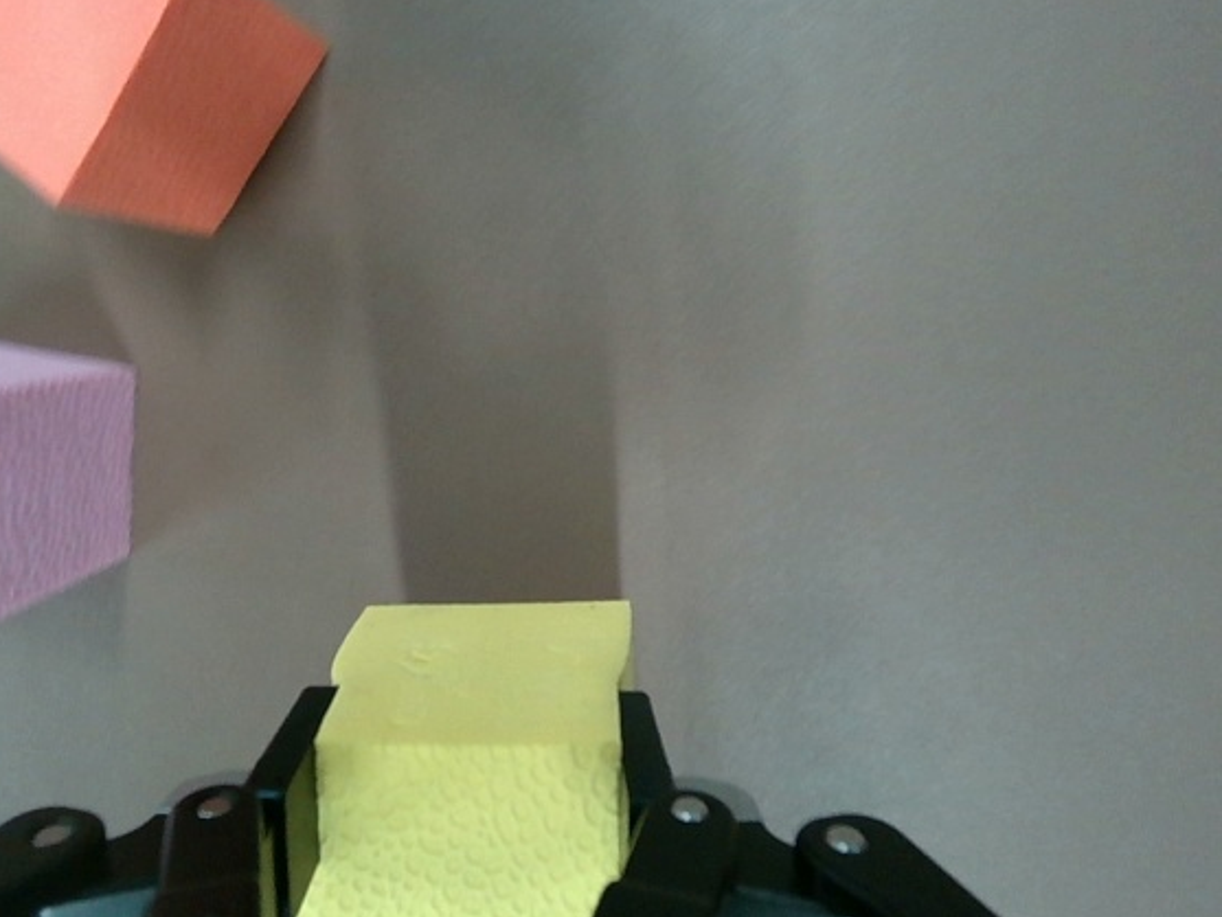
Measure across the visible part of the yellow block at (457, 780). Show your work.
Physical span ≈ 4.7 cm
Edges: (318, 777), (621, 785)
Span in the image = √((621 − 318)² + (785 − 777)²) = 303 px
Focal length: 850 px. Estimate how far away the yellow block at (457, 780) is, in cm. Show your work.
Distance = focal length × physical span / span in the image = 850 × 4.7 / 303 = 13.2 cm
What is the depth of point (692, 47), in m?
0.20
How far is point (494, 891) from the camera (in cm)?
13.2
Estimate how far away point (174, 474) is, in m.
0.26
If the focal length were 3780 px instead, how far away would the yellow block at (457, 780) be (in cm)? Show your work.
Distance = focal length × physical span / span in the image = 3780 × 4.7 / 303 = 58.6 cm
